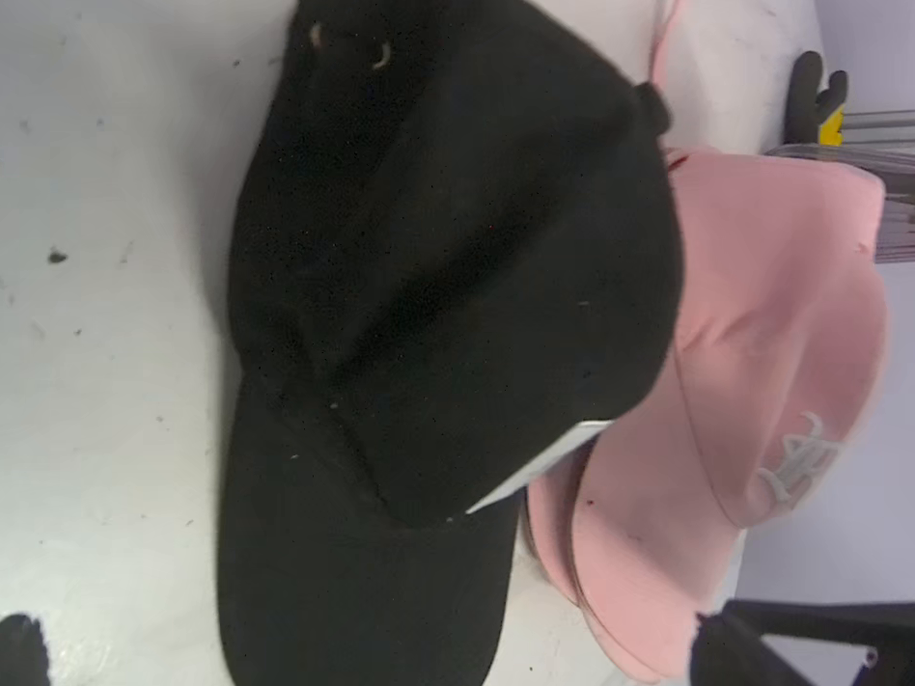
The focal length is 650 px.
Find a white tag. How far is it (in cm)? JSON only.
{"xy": [579, 431], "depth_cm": 18.1}
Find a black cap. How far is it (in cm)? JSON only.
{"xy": [457, 242], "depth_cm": 14.9}
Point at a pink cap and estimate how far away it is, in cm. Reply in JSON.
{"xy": [721, 452], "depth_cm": 30.0}
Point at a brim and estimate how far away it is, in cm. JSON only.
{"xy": [361, 609], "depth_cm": 22.8}
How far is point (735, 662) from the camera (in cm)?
8.5
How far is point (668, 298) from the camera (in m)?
0.17
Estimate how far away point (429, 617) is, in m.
0.26
